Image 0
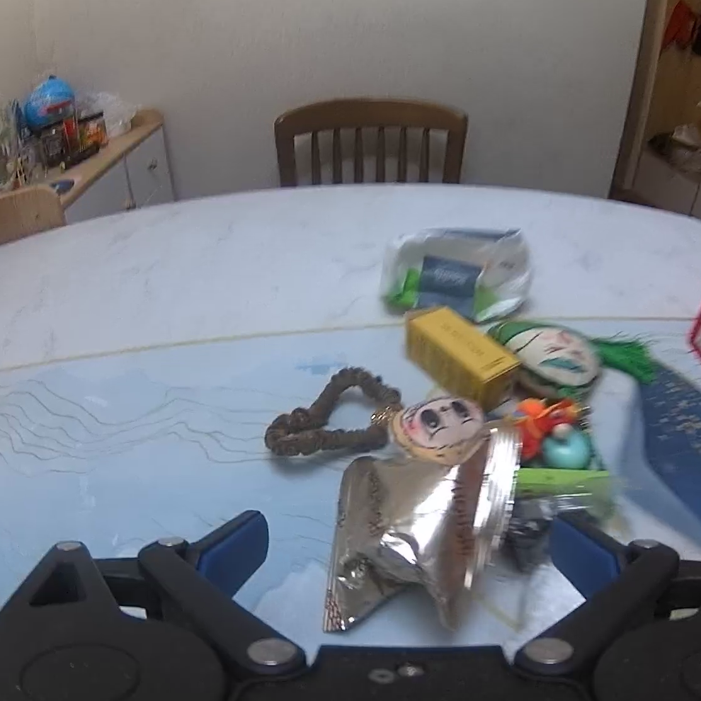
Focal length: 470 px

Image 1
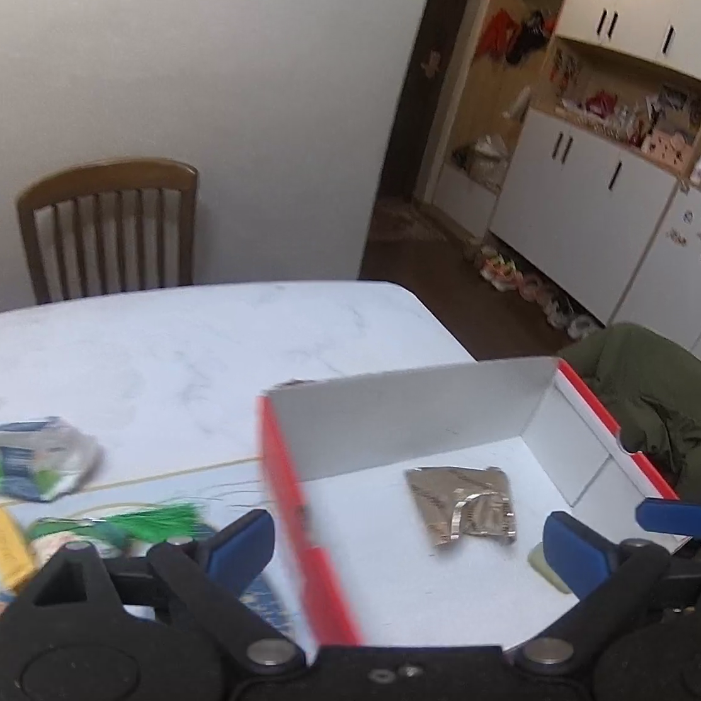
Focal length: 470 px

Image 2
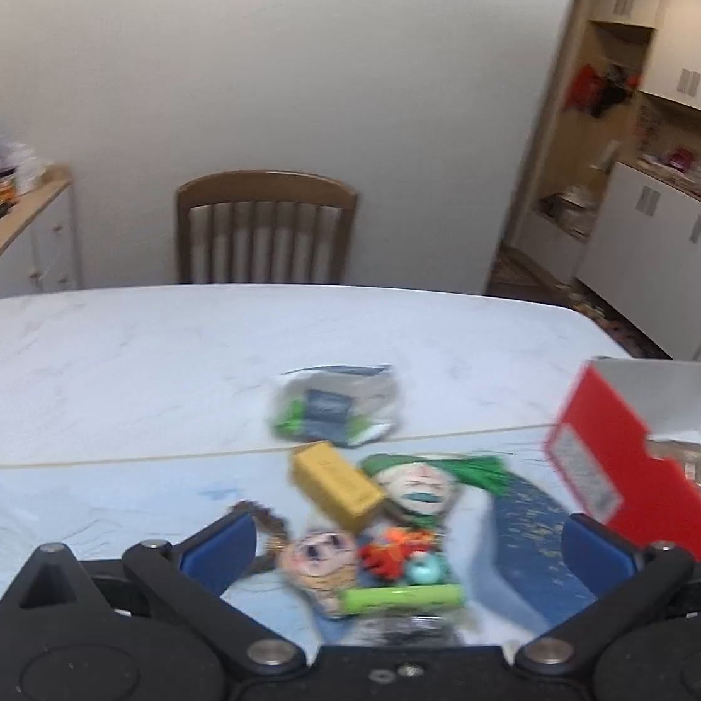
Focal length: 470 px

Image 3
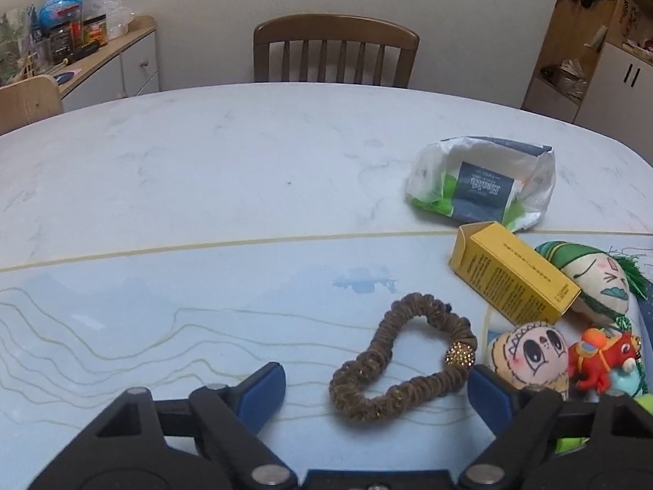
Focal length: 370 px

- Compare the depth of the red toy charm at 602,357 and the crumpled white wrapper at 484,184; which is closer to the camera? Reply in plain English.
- Checking the red toy charm at 602,357 against the crumpled white wrapper at 484,184, the one with less depth is the red toy charm.
